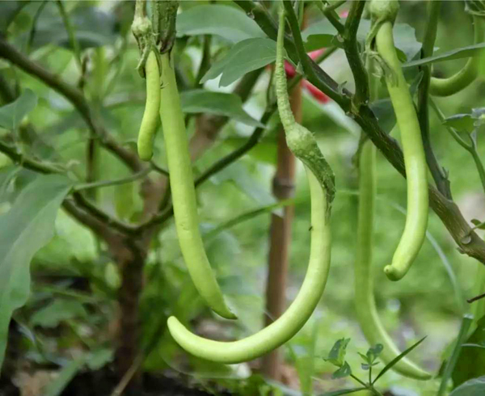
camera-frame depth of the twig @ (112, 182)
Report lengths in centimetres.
84.0 centimetres.

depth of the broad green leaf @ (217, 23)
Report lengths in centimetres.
78.3 centimetres.

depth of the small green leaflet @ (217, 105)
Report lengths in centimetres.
79.8 centimetres.

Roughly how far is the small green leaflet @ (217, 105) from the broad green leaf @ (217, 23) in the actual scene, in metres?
The distance is about 0.073 metres.

